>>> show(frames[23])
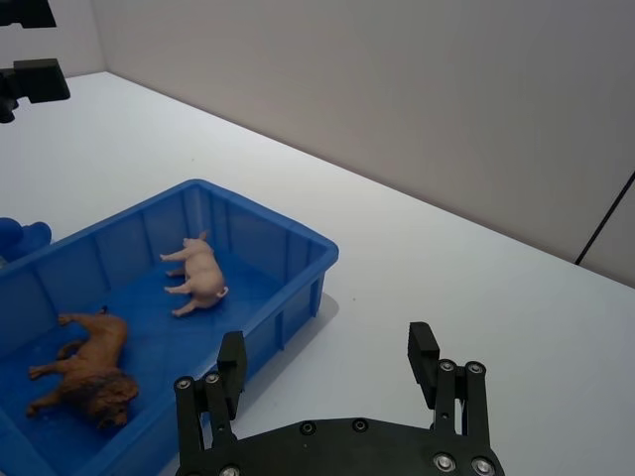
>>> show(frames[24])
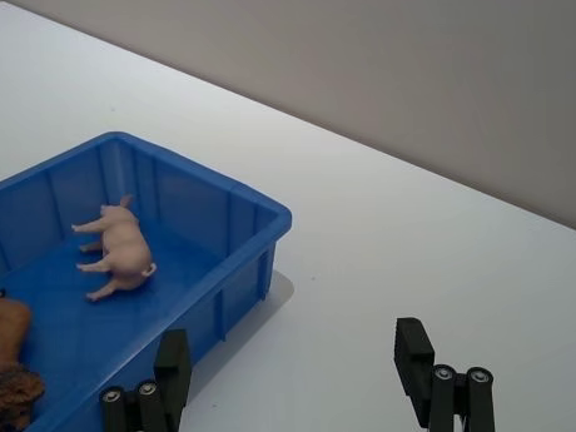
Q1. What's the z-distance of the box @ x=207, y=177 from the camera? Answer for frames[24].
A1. Approx. 35.9 cm.

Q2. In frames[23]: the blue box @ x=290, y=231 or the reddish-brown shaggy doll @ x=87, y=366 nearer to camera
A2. The reddish-brown shaggy doll.

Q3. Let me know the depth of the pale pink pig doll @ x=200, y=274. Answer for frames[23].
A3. Approx. 34.3 cm.

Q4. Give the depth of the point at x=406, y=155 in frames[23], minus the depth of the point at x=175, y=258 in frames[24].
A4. 13.9 cm.

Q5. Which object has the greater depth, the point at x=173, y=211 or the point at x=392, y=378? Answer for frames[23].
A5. The point at x=173, y=211.

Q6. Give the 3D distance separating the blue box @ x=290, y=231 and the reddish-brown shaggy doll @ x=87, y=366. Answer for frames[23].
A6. Approx. 18.1 cm.

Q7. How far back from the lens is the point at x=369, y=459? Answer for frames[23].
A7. Approx. 10.1 cm.

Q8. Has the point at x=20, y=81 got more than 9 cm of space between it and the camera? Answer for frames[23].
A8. Yep.

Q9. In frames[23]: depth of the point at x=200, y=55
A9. Approx. 66.9 cm.

